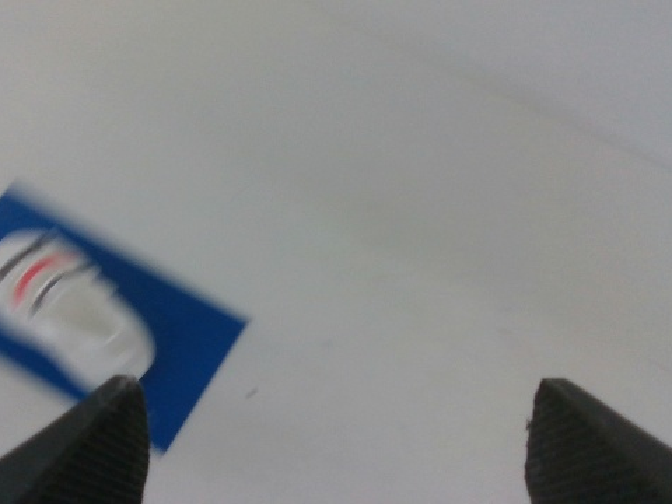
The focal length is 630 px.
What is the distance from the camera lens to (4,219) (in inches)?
17.22

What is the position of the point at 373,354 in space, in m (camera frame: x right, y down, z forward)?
(0.026, 0.073, 0.452)

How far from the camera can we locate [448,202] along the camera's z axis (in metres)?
0.536

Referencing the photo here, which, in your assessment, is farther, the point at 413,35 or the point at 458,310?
the point at 413,35

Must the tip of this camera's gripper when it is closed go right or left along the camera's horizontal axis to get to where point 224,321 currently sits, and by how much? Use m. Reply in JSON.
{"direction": "left", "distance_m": 0.079}

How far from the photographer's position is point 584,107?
57.7 centimetres

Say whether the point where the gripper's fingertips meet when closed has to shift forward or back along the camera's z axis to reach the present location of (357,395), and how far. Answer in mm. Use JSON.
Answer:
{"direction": "forward", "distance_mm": 316}

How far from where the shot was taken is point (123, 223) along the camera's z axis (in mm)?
457

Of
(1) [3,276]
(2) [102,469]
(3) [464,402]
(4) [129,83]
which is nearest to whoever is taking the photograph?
(2) [102,469]

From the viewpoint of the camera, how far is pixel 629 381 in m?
0.479

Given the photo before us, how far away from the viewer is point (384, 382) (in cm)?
44.3

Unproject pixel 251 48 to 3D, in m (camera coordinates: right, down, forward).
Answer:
(-0.075, -0.180, 0.557)

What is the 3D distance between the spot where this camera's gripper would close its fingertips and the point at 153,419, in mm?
308

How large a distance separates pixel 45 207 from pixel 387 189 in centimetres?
26.6

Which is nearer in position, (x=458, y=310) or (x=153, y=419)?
(x=153, y=419)

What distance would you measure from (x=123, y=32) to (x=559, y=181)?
0.400 metres

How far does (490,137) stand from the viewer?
57.7 centimetres

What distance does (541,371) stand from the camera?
1.545 feet

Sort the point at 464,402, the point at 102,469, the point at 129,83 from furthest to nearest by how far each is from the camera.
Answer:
the point at 129,83, the point at 464,402, the point at 102,469

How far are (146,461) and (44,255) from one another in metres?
0.327

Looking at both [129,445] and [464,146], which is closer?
[129,445]

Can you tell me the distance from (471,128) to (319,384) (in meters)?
0.281

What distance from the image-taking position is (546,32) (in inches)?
20.93

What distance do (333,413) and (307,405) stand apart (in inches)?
0.73

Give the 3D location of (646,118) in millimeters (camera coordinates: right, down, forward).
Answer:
(266, -115, 560)

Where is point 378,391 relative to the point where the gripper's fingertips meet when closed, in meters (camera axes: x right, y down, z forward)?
(0.028, 0.065, 0.319)

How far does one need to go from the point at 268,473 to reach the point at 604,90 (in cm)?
41.8
